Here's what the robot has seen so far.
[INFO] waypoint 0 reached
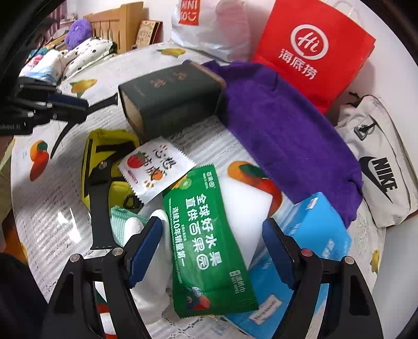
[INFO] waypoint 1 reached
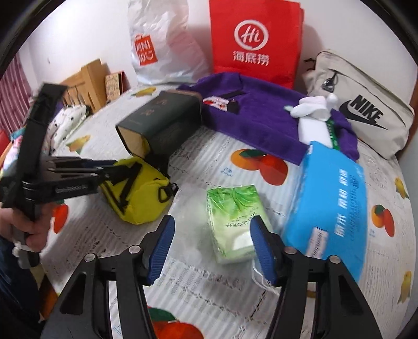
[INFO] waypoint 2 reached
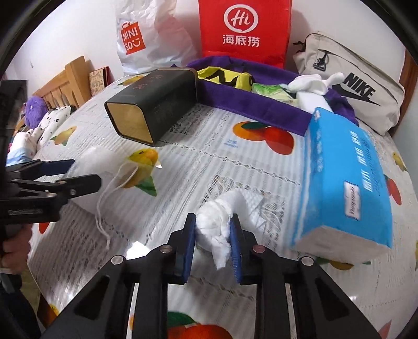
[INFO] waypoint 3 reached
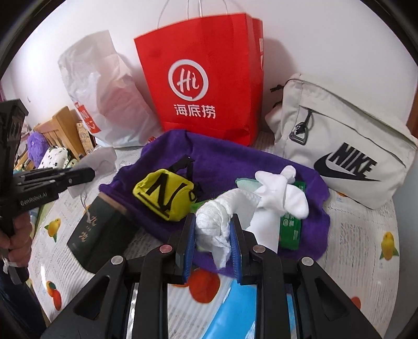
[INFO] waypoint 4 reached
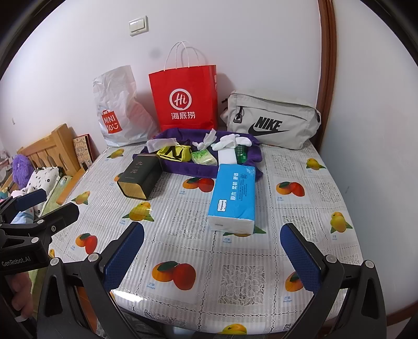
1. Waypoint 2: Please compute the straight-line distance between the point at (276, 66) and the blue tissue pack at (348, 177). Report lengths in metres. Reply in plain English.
A string stretched from the point at (276, 66) to the blue tissue pack at (348, 177) would measure 0.359 meters.
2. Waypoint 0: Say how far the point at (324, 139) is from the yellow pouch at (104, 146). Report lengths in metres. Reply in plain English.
The point at (324, 139) and the yellow pouch at (104, 146) sit about 0.388 meters from each other.
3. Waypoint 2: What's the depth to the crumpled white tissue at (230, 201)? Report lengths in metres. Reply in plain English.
The crumpled white tissue at (230, 201) has a depth from the camera of 0.131 meters.
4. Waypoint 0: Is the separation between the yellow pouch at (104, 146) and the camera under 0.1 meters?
No.
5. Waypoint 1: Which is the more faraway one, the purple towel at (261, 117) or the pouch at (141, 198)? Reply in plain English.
Checking the purple towel at (261, 117) against the pouch at (141, 198), the farther from the camera turns out to be the purple towel.
